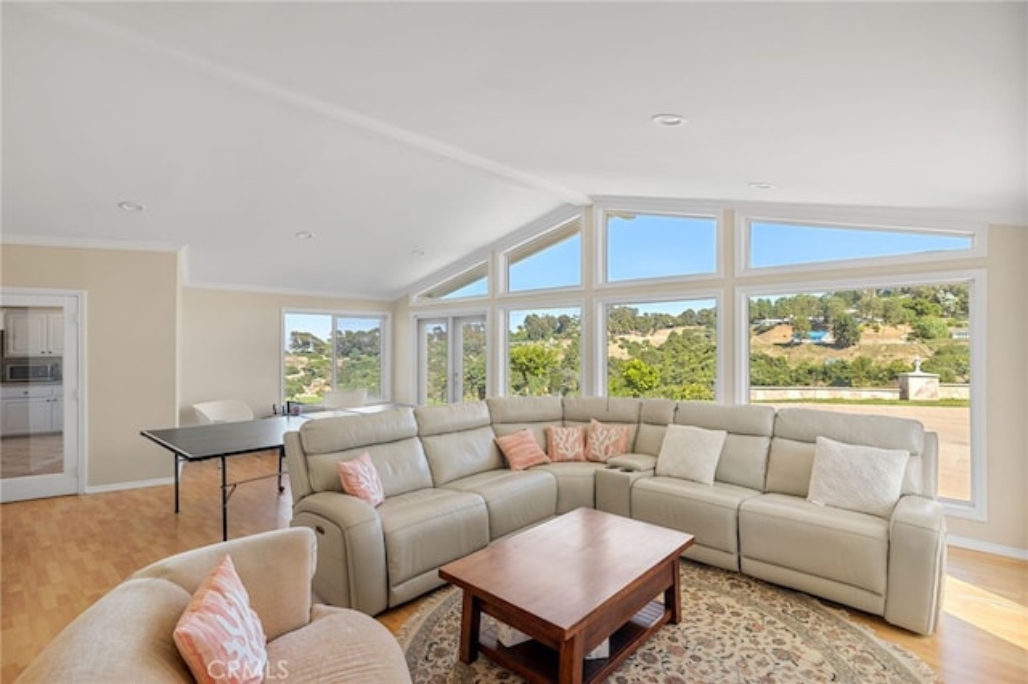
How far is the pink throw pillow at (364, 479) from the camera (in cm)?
303.7
